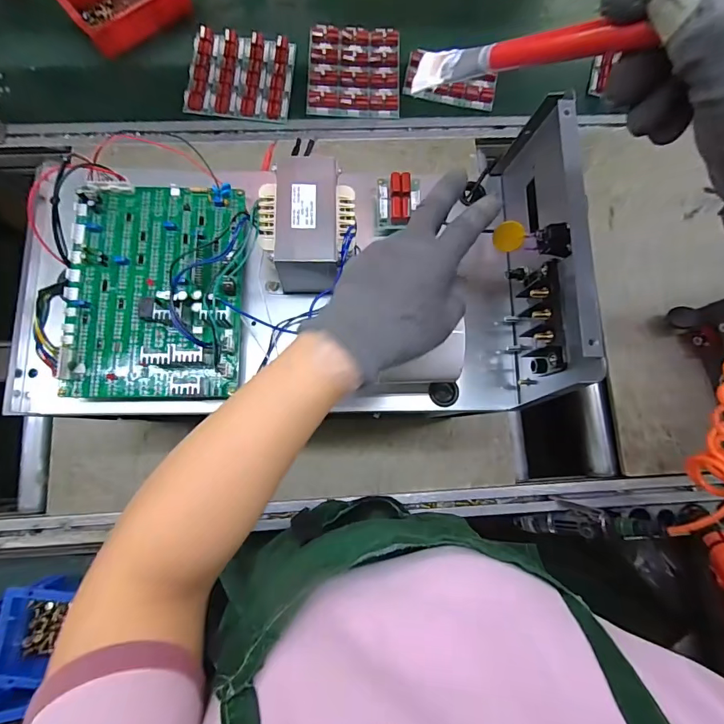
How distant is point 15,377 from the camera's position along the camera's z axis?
0.390 m

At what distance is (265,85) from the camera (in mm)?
739

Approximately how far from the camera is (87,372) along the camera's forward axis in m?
0.387

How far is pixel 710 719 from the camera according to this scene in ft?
0.555

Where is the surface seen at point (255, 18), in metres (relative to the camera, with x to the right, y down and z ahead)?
(-0.193, -0.624, 0.749)

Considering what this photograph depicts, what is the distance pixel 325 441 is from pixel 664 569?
112.7 cm

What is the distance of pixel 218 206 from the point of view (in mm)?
415

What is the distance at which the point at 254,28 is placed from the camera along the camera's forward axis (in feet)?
2.448

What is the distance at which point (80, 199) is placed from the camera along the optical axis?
0.404 metres

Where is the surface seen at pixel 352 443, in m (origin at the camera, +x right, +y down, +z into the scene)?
(-0.015, 0.127, 0.659)

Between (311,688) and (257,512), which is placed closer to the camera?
(311,688)

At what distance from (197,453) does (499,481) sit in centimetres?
53.2

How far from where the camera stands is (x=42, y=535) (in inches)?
24.15

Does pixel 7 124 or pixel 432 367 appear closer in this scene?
pixel 432 367

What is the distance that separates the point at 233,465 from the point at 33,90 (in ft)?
2.942

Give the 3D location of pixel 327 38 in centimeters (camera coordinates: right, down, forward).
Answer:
(-6.3, -59.4, 76.0)

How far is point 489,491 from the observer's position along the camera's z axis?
65.8cm

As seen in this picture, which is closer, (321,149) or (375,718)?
(375,718)

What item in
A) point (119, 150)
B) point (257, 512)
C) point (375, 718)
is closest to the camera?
point (375, 718)

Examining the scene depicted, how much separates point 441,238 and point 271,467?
19.0 centimetres

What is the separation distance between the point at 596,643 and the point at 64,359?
440mm

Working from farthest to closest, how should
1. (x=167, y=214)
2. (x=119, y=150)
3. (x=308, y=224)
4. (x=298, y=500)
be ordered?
1. (x=119, y=150)
2. (x=298, y=500)
3. (x=167, y=214)
4. (x=308, y=224)

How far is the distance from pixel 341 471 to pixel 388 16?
828 millimetres
